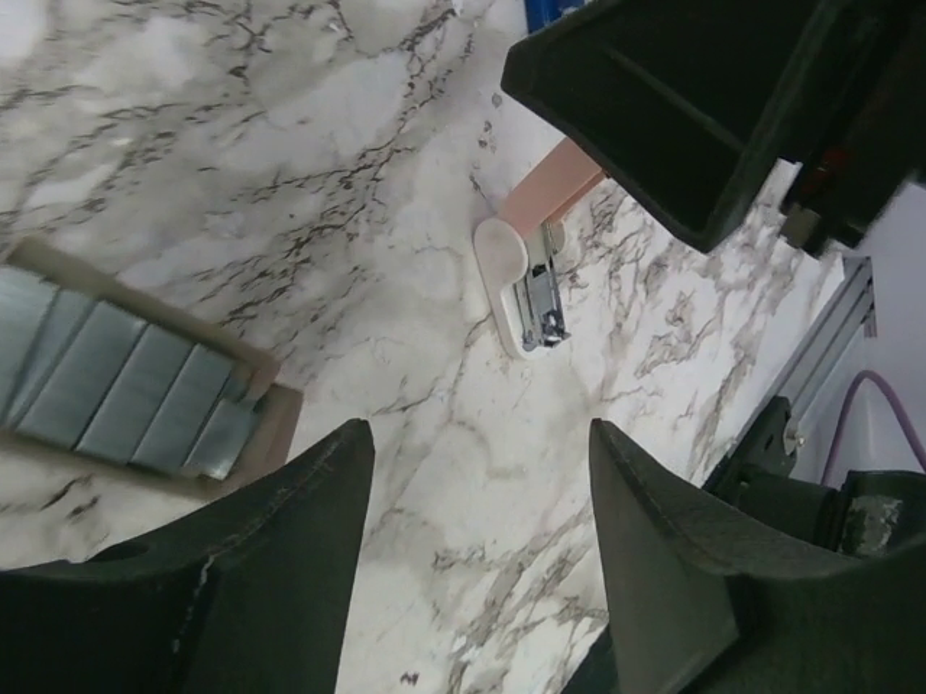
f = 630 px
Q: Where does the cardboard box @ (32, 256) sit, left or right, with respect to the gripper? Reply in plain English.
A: To bring the tool in line with the cardboard box @ (32, 256), nudge it left.
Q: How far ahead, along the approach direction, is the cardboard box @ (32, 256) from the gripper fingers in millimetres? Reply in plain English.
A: The axial distance from the jaws to the cardboard box @ (32, 256) is 30 mm.
